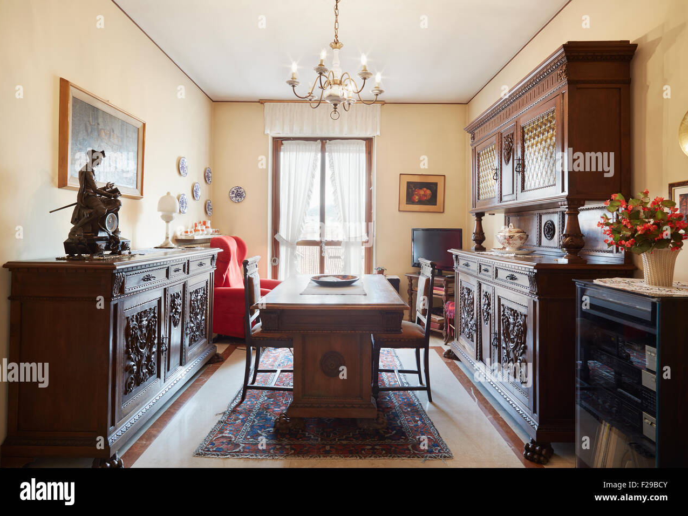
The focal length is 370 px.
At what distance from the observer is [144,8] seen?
3226mm

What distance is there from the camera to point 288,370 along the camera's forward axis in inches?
122

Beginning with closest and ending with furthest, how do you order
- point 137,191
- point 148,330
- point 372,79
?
1. point 148,330
2. point 137,191
3. point 372,79

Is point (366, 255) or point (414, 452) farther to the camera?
point (366, 255)

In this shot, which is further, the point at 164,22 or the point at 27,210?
the point at 164,22

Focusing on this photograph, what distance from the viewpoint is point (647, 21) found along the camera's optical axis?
2.24 m

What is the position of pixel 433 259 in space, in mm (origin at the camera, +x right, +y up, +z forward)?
(1275, -19, 5313)

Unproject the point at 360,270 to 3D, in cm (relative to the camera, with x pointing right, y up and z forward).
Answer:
(26, -19, 569)

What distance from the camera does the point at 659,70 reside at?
7.06 feet

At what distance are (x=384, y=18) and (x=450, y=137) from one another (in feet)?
8.29

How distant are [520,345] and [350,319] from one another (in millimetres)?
1147

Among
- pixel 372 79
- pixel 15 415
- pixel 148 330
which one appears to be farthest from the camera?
pixel 372 79

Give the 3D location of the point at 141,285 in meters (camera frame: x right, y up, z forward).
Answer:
(-1.28, -0.17, 2.36)

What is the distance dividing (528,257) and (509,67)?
8.24 ft

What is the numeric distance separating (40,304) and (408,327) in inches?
90.5

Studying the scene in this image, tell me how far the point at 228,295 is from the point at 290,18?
2848 millimetres

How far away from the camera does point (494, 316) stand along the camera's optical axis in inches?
114

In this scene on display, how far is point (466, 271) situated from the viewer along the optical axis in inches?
142

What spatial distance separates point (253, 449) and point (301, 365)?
0.57m

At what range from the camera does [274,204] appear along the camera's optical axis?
5718 mm

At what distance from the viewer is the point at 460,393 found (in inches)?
121

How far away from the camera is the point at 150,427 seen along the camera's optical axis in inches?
98.2

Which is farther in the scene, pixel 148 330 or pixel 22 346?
pixel 148 330
